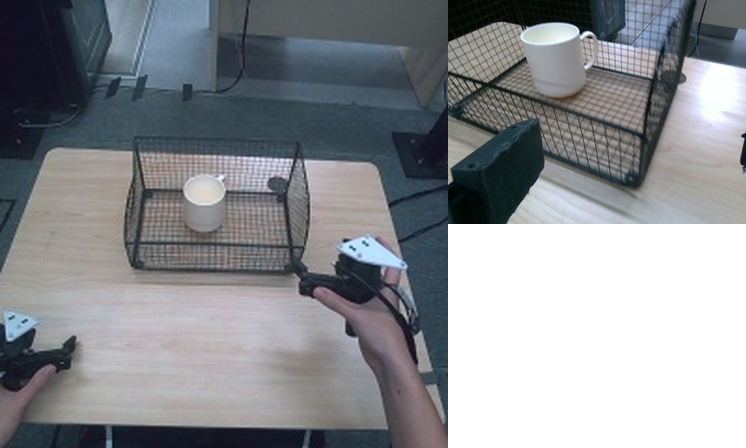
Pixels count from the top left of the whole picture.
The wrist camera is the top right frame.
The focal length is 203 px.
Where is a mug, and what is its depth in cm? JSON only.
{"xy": [558, 58], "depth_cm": 27.4}
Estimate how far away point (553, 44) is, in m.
0.26
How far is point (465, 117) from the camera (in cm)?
30.7
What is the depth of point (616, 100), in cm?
33.6
